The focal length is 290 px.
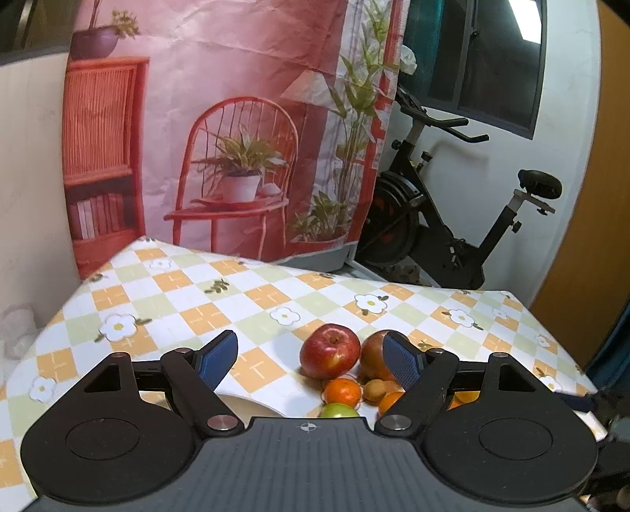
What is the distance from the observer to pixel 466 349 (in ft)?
1.35

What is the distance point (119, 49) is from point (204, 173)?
0.44 metres

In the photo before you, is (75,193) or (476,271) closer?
(75,193)

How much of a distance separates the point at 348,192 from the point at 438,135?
683 mm

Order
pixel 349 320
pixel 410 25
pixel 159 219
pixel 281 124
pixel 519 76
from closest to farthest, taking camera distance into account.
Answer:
pixel 349 320
pixel 159 219
pixel 281 124
pixel 519 76
pixel 410 25

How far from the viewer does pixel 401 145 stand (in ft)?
4.23

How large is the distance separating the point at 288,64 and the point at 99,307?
0.84 m

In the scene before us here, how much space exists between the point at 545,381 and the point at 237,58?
101.6 cm

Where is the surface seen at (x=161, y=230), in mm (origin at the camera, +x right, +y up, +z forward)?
(-419, 101, 758)

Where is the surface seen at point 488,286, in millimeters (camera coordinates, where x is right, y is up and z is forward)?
(957, -111, 1362)

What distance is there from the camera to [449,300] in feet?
1.77

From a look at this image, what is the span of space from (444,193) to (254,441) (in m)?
1.64

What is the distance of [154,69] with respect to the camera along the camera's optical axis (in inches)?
20.56

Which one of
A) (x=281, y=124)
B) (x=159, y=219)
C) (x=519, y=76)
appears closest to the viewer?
(x=159, y=219)

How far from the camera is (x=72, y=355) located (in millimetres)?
261

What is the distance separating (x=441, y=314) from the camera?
49.4cm

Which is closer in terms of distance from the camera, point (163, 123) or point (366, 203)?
point (163, 123)

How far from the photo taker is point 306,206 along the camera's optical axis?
44.23 inches

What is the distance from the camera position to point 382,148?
1.26 m

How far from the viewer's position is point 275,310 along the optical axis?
0.43 m

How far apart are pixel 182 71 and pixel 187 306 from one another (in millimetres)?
593

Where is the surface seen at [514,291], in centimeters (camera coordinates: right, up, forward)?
(106.2, -13.2, 125.6)

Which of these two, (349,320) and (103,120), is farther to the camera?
(103,120)
